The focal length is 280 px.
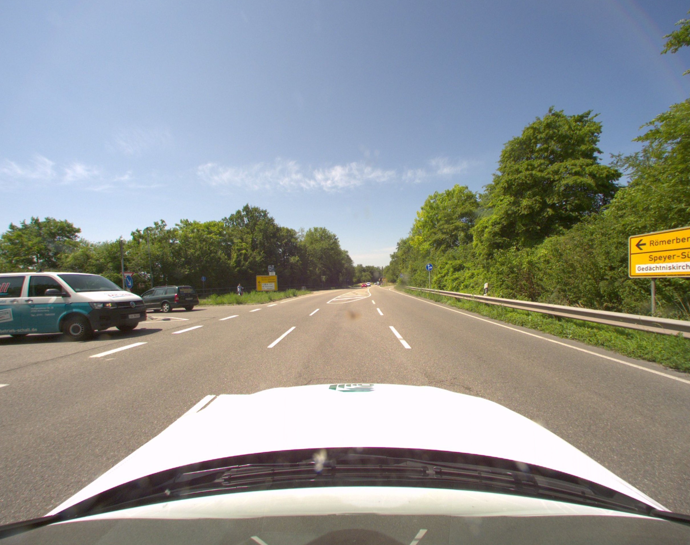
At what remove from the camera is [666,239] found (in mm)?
5959

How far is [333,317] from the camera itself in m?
11.3

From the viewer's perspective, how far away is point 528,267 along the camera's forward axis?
478 inches

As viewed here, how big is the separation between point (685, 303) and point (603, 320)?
6.14ft

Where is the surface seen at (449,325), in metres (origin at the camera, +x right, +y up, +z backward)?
(3.39, -1.69, -8.91)

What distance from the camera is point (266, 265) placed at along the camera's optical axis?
4664cm

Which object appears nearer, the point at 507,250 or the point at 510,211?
the point at 510,211

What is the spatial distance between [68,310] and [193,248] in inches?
1479

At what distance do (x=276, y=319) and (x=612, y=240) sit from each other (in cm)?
1163

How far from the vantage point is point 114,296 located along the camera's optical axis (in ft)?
26.6

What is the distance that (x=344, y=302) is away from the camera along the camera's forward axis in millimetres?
19267

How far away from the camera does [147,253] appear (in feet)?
101

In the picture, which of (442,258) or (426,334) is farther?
(442,258)

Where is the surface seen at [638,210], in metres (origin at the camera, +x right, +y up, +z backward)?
(9.70, 2.02, -9.10)

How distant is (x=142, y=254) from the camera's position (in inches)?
1177

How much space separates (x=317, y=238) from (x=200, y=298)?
5405 centimetres

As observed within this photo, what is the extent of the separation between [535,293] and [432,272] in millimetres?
16865

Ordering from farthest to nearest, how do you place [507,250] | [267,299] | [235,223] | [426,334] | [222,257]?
[235,223] > [222,257] > [267,299] > [507,250] > [426,334]

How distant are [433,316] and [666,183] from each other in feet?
24.4

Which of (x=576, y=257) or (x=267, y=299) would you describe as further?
(x=267, y=299)

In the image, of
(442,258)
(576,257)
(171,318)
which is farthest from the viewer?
(442,258)

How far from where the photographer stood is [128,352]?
6122 mm

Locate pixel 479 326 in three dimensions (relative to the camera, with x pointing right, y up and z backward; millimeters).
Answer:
(4300, -1695, -8781)
